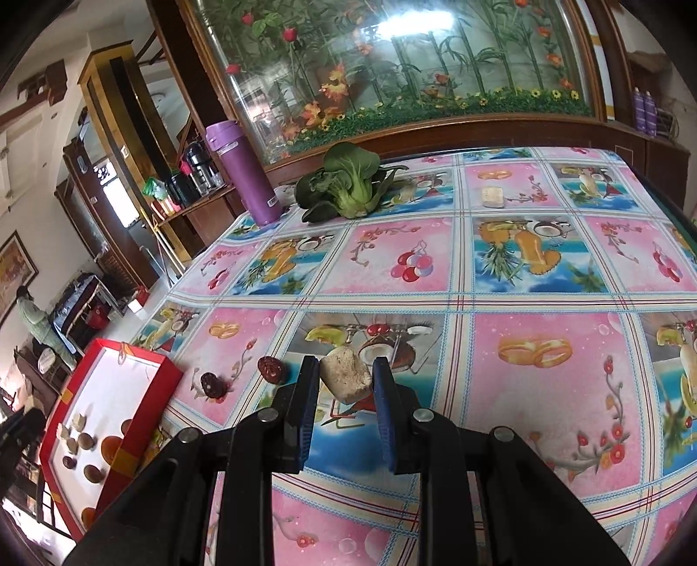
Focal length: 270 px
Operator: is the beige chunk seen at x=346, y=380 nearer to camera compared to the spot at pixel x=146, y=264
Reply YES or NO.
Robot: YES
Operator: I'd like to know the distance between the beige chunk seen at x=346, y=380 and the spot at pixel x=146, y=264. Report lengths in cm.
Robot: 397.4 cm
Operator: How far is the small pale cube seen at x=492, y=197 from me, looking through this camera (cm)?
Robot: 26.3 cm
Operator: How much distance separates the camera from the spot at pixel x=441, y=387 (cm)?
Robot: 14.9 cm
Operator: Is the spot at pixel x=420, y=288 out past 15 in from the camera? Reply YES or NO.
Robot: NO
